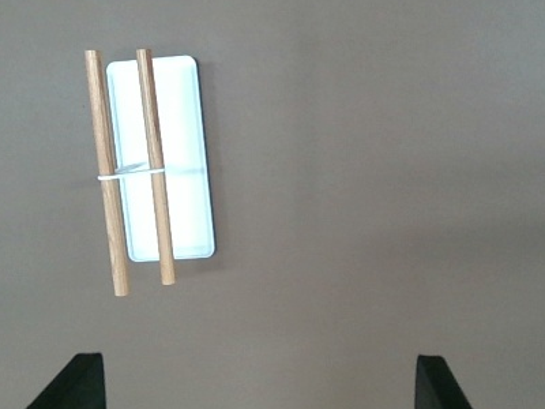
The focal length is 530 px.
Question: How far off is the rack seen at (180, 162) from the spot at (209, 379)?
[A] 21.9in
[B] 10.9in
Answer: [B] 10.9in

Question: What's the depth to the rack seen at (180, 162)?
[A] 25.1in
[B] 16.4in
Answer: [A] 25.1in

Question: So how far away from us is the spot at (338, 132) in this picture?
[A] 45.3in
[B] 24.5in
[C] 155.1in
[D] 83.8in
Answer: [B] 24.5in

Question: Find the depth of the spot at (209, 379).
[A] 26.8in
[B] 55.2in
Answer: [A] 26.8in

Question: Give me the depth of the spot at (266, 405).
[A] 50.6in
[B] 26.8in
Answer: [B] 26.8in

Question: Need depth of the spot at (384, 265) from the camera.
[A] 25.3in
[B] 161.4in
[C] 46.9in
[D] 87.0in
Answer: [A] 25.3in

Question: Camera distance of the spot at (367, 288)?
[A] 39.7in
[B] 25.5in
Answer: [B] 25.5in

